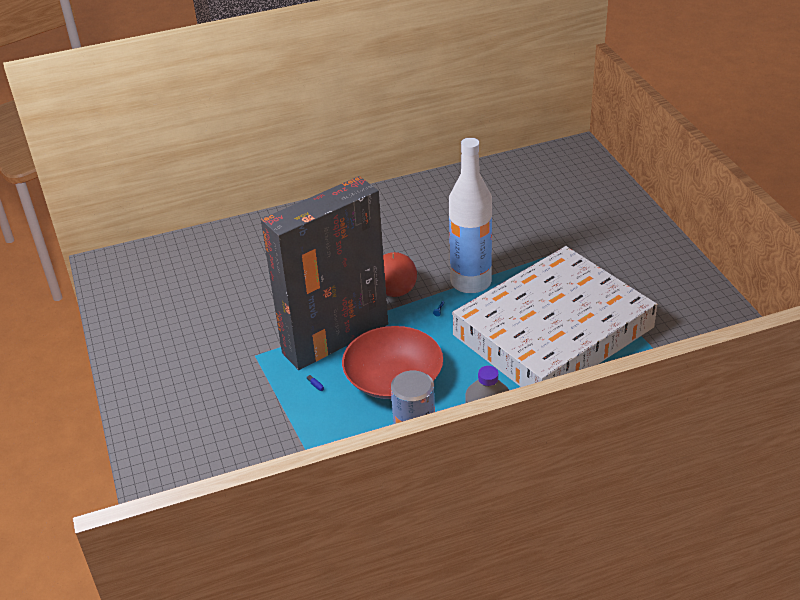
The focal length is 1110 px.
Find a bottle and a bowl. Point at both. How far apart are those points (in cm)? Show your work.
Bottle: at (470, 225), depth ≈ 193.3 cm
Bowl: at (389, 358), depth ≈ 190.5 cm
Gap in the image plane ≈ 27.1 cm
Depth gap = 193.3 − 190.5 = 2.8 cm
Total distance = √(gap in the image plane² + depth gap²) = √(27.1² + 2.8²) = 27.2 cm
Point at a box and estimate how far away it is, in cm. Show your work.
Position in the image: (326, 270)
Edges: (271, 282), (383, 264)
Span in the image = √((383 − 271)² + (282 − 264)²) = 113 px
True span ≈ 19.9 cm
Distance from the camera = focal length × true span / span in the image = 1110 × 19.9 / 113 = 195.5 cm
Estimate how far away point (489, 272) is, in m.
2.026
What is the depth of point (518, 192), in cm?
226.9
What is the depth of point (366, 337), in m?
1.904
